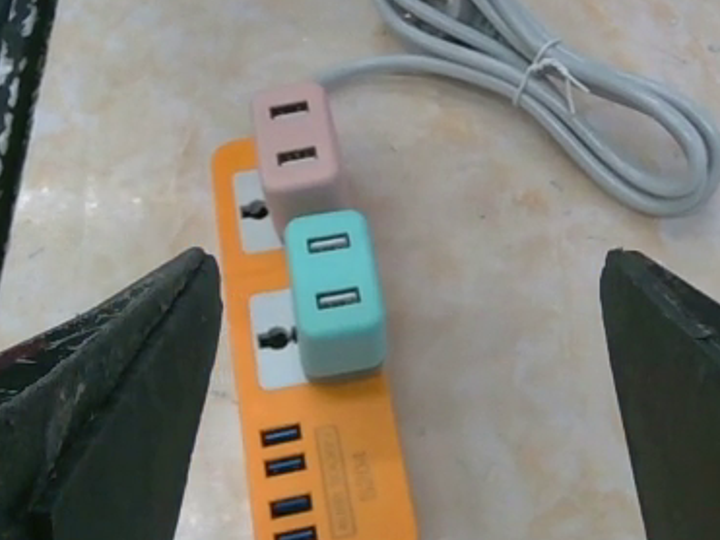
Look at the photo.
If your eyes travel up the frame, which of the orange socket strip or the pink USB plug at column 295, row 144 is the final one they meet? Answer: The pink USB plug.
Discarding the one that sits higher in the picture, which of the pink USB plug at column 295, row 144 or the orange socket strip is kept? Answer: The orange socket strip.
